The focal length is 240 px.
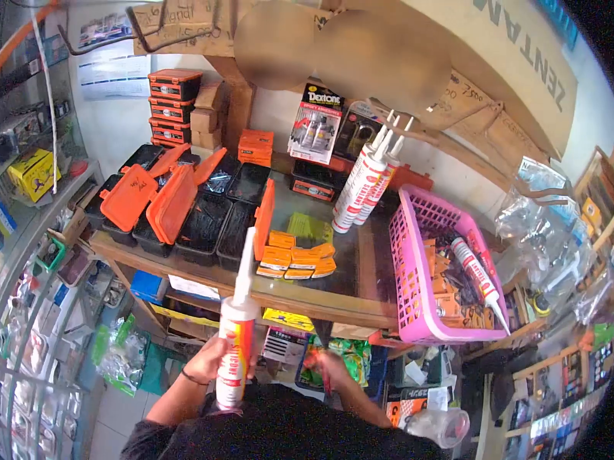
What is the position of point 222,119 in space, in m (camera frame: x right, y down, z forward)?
(-0.203, -0.278, 0.516)

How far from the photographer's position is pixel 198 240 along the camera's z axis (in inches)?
17.12

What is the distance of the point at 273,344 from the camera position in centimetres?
80.2

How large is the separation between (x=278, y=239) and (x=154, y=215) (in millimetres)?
229

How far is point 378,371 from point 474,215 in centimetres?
69.2

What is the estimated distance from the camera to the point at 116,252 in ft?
1.33

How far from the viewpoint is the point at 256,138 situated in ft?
1.86

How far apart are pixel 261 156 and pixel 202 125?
0.17 m

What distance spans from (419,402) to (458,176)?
833mm

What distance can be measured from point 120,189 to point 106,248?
0.17 m

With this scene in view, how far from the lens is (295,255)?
429mm

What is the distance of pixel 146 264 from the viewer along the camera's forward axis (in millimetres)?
422

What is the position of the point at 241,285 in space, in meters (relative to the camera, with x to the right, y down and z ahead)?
(-0.083, 0.073, 0.292)

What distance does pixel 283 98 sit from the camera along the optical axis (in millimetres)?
522

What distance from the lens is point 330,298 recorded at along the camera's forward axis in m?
0.50

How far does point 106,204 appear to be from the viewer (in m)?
0.31

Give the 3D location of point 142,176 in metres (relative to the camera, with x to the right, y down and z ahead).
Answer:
(-0.346, -0.119, 0.405)
